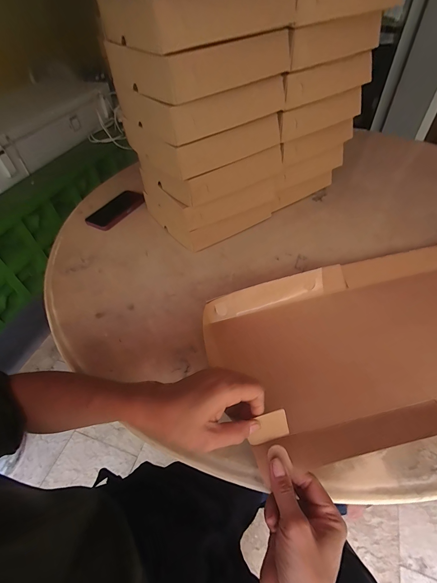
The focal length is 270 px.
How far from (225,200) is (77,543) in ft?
1.89

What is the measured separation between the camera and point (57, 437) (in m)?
1.06

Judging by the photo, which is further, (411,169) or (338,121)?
(411,169)

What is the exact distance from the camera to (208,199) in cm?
55.4

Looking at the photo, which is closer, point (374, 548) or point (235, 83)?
point (235, 83)

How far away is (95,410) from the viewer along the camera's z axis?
300 millimetres

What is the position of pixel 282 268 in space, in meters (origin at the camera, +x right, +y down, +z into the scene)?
(0.131, -0.041, 0.573)

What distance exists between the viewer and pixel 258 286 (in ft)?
1.57

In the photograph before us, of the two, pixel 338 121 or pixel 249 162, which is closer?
pixel 249 162

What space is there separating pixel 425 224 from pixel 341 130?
285 millimetres

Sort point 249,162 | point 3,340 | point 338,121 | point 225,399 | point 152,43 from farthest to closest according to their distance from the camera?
point 3,340, point 338,121, point 249,162, point 152,43, point 225,399

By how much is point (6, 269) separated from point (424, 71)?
223.7cm

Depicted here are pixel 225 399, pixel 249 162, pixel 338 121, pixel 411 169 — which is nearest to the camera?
pixel 225 399

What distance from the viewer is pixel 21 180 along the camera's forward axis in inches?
60.49

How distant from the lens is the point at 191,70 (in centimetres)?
41.6

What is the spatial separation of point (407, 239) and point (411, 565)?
3.135ft

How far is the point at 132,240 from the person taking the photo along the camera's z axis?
2.170 ft

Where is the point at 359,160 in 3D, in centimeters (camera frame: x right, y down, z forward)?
(36.0, -32.8, 74.7)

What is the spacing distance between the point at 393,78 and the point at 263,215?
1.41m

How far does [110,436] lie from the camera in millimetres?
1049

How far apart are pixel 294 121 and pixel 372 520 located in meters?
1.17

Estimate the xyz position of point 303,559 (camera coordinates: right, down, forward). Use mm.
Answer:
(73, 232, 212)

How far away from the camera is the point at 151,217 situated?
0.72 metres
